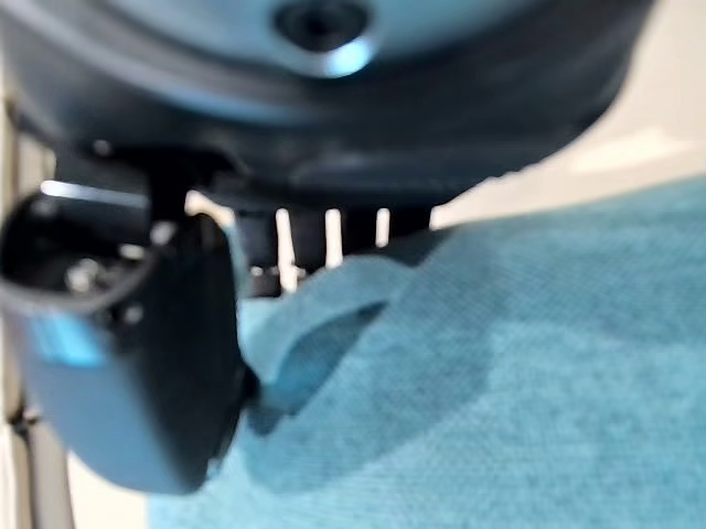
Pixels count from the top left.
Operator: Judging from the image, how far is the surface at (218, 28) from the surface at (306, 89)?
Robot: 1.3 cm
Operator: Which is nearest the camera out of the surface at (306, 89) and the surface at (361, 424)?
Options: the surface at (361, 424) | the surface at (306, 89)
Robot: the surface at (306, 89)
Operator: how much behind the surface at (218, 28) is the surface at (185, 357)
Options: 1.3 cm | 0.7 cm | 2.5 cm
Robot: 2.5 cm
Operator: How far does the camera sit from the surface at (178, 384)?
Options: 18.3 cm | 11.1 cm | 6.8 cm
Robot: 6.8 cm
